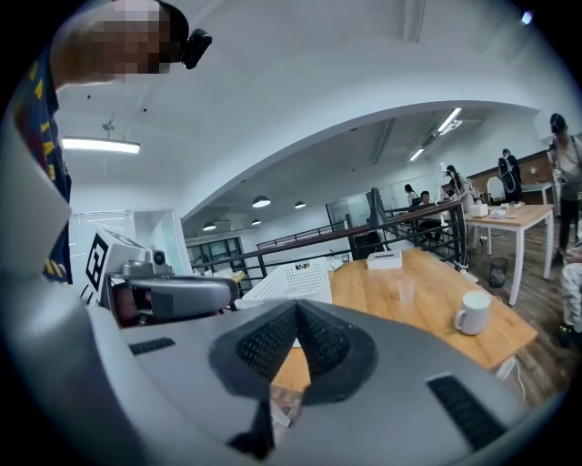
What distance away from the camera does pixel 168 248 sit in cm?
261.9

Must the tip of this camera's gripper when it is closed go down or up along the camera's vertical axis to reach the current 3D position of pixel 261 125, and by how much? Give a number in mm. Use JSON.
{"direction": "up", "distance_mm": 1586}

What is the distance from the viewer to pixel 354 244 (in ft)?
4.61

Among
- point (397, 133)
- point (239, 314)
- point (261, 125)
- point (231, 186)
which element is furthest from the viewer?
point (397, 133)

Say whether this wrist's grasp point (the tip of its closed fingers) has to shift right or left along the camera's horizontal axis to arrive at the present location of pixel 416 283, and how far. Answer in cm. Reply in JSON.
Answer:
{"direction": "right", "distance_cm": 55.3}

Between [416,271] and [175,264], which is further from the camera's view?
[175,264]

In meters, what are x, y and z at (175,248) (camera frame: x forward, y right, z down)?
(2.522, -2.777, 0.416)

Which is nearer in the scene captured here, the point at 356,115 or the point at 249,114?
the point at 356,115

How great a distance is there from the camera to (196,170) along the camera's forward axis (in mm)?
2357

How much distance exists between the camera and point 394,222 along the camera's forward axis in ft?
3.82

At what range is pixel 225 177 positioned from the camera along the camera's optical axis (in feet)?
6.47

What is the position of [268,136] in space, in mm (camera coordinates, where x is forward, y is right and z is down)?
(1621, -375, -1281)

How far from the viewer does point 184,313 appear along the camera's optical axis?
3.13 inches

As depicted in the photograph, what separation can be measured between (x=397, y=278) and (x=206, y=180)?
296.7 centimetres

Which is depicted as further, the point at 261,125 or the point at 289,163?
the point at 289,163

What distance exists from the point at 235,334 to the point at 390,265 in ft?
3.02

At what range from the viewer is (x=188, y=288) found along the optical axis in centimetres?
8.5

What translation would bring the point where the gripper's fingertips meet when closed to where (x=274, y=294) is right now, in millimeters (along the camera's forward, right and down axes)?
(443, -88, 219)

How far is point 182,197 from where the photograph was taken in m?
2.65

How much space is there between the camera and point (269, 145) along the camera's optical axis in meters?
1.61

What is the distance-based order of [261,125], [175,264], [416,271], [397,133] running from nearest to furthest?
[416,271]
[261,125]
[175,264]
[397,133]

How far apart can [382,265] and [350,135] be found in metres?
4.07

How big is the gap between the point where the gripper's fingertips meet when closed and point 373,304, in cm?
55.3

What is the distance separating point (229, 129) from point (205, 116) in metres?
0.73

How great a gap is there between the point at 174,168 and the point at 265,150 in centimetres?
263.2

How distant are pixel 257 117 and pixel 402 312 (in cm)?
258.1

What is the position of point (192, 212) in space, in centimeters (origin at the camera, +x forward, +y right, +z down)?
(258.0, -228.9, -40.2)
